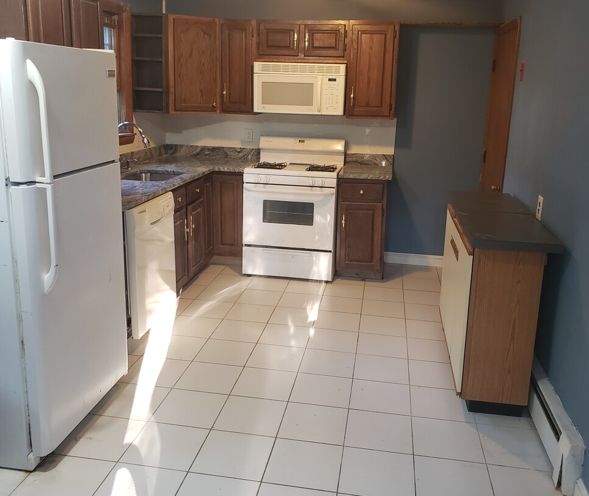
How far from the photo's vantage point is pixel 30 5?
242cm

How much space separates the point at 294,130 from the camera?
4.95 m

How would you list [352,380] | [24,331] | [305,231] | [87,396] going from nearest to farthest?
[24,331]
[87,396]
[352,380]
[305,231]

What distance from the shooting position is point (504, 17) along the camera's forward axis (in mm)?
4265

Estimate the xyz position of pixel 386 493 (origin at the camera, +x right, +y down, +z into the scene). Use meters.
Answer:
(0.35, 0.93, 2.13)

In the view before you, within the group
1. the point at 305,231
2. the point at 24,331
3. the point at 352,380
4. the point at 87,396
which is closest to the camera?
the point at 24,331

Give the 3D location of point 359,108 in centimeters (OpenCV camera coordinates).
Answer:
(52, -111, 446)

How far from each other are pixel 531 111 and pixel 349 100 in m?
1.62

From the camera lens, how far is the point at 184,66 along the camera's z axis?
4.50 metres

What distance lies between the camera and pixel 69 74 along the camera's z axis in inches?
84.4

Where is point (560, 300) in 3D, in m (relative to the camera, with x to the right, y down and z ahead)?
(1.14, 0.23, 2.40)

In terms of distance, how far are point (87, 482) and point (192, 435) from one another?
1.54ft

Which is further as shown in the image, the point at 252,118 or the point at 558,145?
the point at 252,118

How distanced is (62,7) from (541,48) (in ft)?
8.16

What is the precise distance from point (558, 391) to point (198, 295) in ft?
8.40

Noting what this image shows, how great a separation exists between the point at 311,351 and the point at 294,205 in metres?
1.45

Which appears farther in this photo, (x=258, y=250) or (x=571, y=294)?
(x=258, y=250)

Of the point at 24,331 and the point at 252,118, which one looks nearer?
the point at 24,331

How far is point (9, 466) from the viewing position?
87.2 inches

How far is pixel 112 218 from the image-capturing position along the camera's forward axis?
2567mm

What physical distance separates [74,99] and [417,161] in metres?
3.22

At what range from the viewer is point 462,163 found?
4.71 m

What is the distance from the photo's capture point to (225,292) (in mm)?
4216
